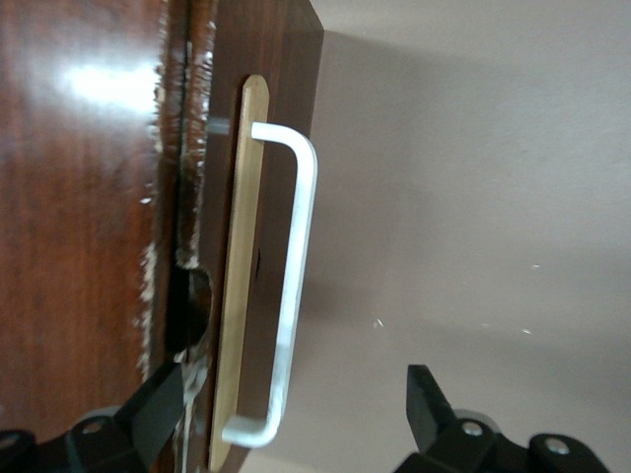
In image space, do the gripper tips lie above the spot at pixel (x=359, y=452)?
Yes.
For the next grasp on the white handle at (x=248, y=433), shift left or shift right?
Left.
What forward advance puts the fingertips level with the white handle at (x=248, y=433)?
0.033m.
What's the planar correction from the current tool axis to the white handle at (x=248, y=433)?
Left by 0.027m and down by 0.042m.
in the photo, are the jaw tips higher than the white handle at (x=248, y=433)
Yes.
